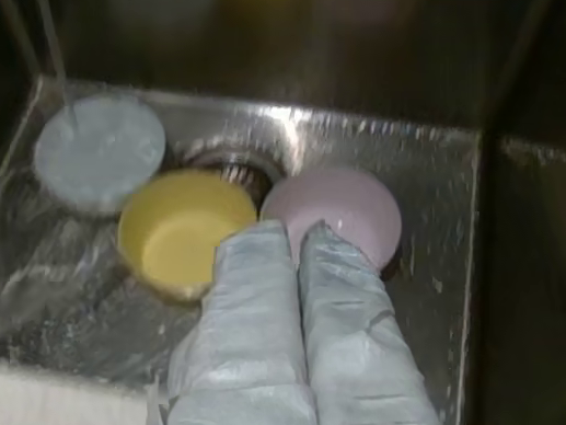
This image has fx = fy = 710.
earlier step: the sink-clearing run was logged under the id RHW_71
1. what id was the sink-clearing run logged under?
RHW_71
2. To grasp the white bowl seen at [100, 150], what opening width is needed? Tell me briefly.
Somewhere near 116 millimeters.
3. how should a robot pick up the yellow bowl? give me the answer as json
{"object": "yellow bowl", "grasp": "pinch the rim with one finger inside and one outside", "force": "gentle but firm, it may be wet and slippery", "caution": "avoid knocking the bowls next to it"}
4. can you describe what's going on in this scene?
a gripper with fingers wrapped in pale material is reaching into a metal sink. there are three bowls in the sink near the drain, one whitish, one yellow and one pink. the sink surface looks wet and shiny.
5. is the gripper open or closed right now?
closed, or very nearly
